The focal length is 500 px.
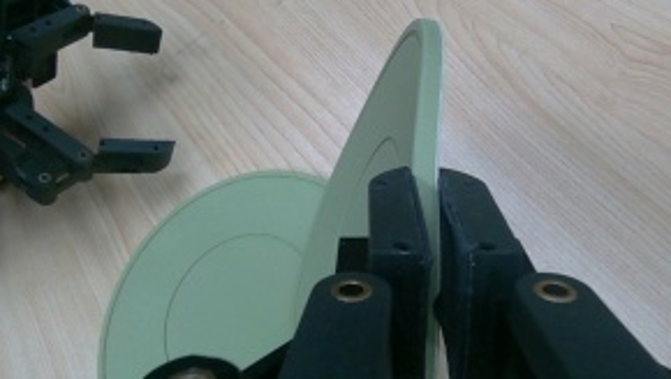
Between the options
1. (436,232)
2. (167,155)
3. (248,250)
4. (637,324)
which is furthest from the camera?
(167,155)

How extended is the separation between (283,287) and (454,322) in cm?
17.3

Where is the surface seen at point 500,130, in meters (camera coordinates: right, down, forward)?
(0.089, -0.032, 0.261)

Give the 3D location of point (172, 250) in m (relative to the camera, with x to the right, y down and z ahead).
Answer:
(-0.087, 0.033, 0.281)

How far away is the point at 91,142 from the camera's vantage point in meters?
0.359

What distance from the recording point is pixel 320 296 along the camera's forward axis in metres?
0.073

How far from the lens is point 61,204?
34.0 centimetres

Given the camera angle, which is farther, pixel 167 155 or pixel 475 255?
pixel 167 155

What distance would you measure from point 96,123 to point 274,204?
0.575 feet

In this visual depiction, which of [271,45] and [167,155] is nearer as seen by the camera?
[167,155]

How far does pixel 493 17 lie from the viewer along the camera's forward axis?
29.6 cm

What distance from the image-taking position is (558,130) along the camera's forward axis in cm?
25.1

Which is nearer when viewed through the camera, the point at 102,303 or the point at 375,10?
the point at 102,303

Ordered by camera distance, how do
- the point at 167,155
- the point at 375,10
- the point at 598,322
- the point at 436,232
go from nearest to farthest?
1. the point at 598,322
2. the point at 436,232
3. the point at 167,155
4. the point at 375,10

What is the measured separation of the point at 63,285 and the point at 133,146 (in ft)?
0.319

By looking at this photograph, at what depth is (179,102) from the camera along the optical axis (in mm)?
349

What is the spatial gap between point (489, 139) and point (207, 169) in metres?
0.169

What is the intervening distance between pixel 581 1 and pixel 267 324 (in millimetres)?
251

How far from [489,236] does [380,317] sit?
25mm

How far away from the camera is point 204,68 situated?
0.356 m

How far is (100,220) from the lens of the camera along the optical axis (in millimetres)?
323

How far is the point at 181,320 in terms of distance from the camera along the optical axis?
26.0 centimetres

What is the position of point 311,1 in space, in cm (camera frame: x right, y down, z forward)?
(-1.6, -13.3, 35.2)
